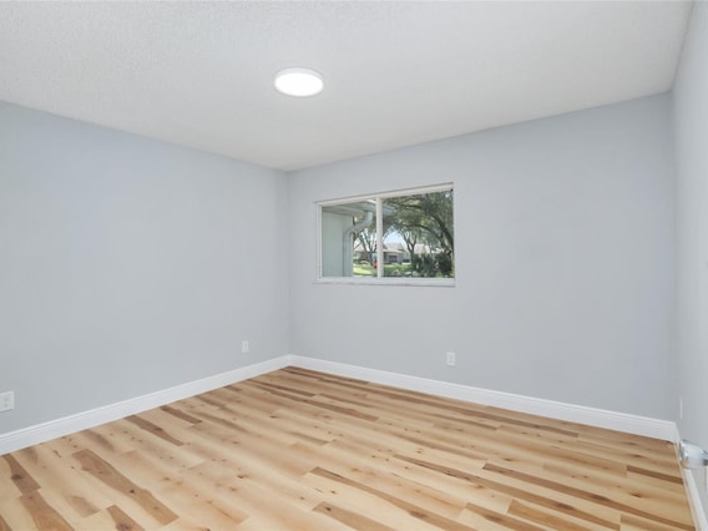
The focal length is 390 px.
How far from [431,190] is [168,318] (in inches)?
109

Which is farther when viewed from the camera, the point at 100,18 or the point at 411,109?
the point at 411,109

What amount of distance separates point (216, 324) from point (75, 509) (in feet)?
6.93

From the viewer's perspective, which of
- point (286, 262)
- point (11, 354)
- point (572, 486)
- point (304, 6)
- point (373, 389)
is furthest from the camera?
point (286, 262)

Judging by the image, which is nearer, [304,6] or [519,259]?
[304,6]

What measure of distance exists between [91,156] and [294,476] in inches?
113

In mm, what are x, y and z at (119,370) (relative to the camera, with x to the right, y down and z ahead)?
(-1968, 882, 3272)

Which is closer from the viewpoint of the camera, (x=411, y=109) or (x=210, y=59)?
(x=210, y=59)

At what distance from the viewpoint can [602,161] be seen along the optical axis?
2936 mm

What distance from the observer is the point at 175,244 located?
3.69m

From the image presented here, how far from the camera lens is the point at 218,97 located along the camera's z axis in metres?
2.71

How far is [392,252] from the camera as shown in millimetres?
4202

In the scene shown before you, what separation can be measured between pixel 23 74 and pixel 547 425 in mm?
4243

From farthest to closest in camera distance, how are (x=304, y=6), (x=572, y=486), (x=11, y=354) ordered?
(x=11, y=354), (x=572, y=486), (x=304, y=6)

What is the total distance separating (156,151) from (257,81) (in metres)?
1.61

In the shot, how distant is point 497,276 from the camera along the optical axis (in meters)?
3.39

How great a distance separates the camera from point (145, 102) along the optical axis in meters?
2.77

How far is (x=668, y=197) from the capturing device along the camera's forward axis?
107 inches

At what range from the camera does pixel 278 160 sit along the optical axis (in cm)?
435

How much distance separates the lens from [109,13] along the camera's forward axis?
5.87 feet

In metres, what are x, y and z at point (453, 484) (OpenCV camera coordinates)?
(0.56, 1.24, 2.22)

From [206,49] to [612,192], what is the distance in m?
2.88

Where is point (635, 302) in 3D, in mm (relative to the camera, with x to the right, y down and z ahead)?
(2021, 264, 2836)
